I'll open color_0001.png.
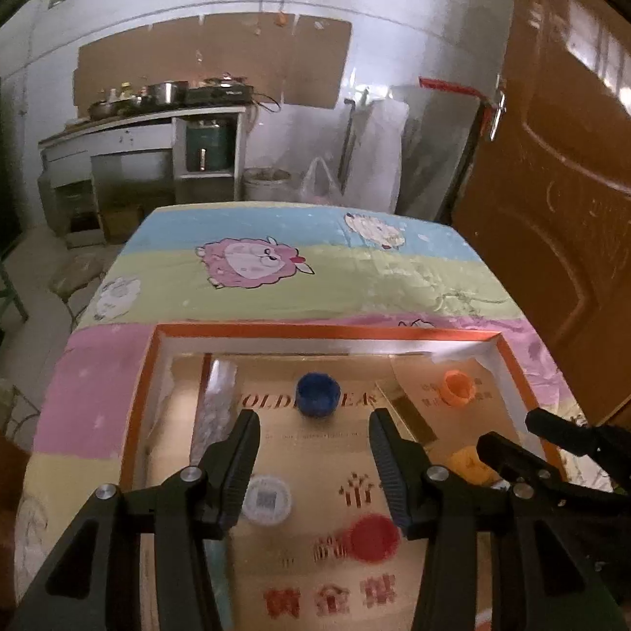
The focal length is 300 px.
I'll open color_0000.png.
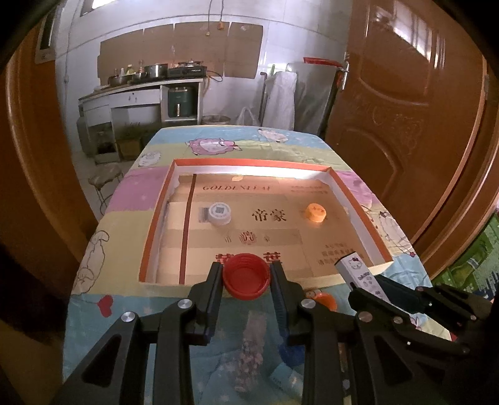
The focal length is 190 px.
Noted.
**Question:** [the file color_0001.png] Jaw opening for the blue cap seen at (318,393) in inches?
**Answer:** I'd estimate 1.2 in.

